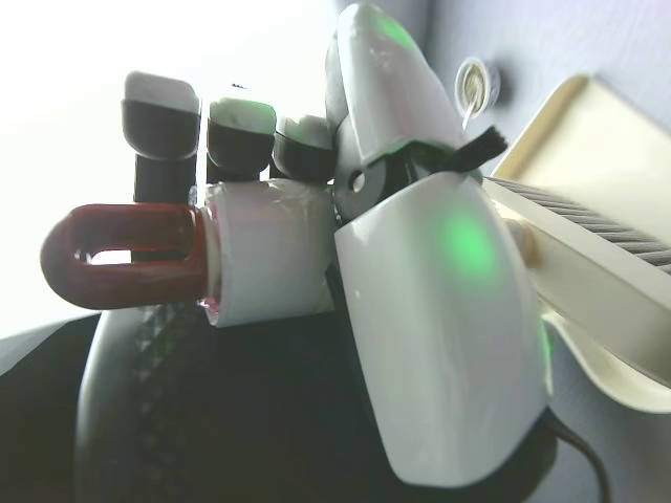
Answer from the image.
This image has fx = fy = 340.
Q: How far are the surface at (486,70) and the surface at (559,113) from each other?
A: ~7.1 centimeters
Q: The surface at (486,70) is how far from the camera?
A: ~24.3 centimeters
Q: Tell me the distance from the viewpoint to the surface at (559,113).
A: ~20.2 centimeters
